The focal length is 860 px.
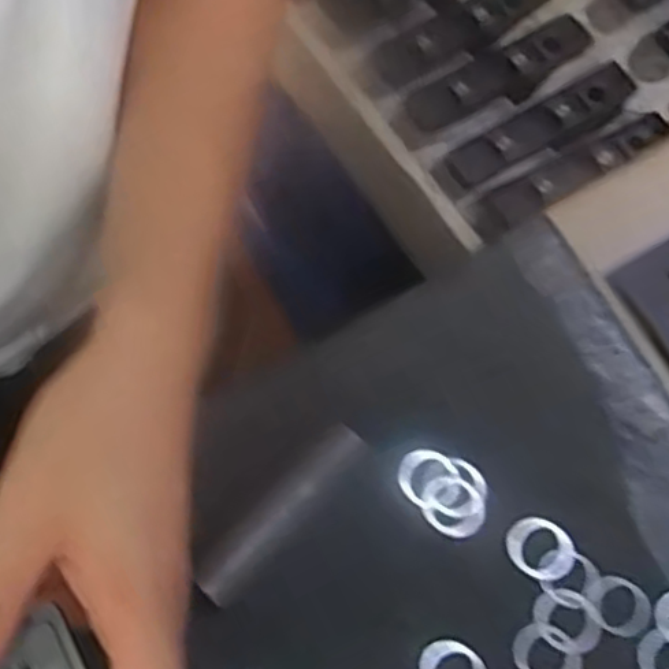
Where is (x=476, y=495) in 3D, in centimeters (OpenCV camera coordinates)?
(6.3, 7.3, 39.6)

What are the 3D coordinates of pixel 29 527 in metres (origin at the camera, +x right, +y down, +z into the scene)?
(-0.103, 0.065, 0.279)

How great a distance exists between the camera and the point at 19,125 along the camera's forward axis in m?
0.322

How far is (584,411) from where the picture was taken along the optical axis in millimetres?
418

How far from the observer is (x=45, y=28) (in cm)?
29.6

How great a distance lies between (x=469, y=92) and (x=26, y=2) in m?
0.384

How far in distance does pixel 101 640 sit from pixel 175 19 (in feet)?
0.831

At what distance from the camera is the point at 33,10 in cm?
28.6

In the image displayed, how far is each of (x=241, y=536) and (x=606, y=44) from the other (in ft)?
1.571

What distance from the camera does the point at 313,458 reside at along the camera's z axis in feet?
1.206

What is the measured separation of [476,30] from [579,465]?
369 millimetres

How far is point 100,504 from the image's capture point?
0.284m

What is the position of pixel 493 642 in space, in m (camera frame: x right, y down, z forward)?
(0.067, 0.134, 0.380)

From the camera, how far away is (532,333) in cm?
42.2

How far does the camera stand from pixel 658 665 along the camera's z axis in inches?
15.24

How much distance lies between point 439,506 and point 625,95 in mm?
381

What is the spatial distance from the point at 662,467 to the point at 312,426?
0.163m

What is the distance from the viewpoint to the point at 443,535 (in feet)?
1.281
